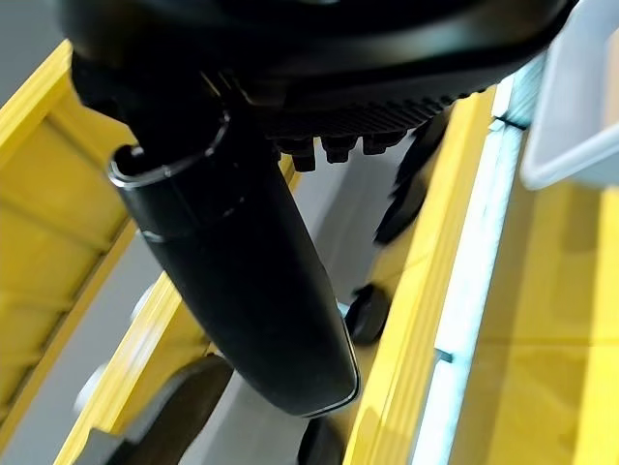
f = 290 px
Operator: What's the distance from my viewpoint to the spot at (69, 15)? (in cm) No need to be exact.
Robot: 4 cm
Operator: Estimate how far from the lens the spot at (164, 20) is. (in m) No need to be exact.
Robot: 0.04 m
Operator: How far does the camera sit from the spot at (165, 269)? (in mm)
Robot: 58 mm
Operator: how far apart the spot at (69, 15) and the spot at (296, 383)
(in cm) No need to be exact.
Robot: 8 cm
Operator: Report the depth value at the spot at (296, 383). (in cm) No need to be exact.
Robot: 7 cm
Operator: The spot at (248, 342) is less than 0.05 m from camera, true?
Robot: no
